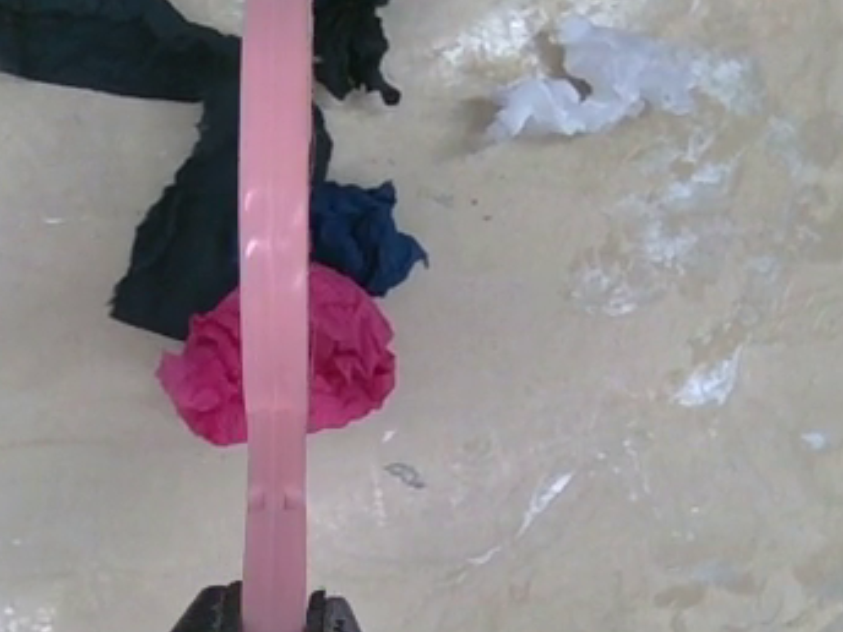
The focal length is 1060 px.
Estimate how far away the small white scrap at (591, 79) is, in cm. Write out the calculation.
Physical span ≈ 3.2 cm
Endpoints: (587, 21), (595, 131)
Span in the image = sqrt((595 - 587)^2 + (131 - 21)^2) = 110 px
Distance from the camera = focal length * physical span / span in the image = 1060 * 3.2 / 110 = 30.8 cm
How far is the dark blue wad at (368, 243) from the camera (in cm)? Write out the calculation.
Physical span ≈ 3.1 cm
Endpoints: (368, 187), (368, 292)
Span in the image = 292 - 187 = 105 px
Distance from the camera = focal length * physical span / span in the image = 1060 * 3.1 / 105 = 31.3 cm
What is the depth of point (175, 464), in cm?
34.0
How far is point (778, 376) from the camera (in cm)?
36.9
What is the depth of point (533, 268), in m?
0.347
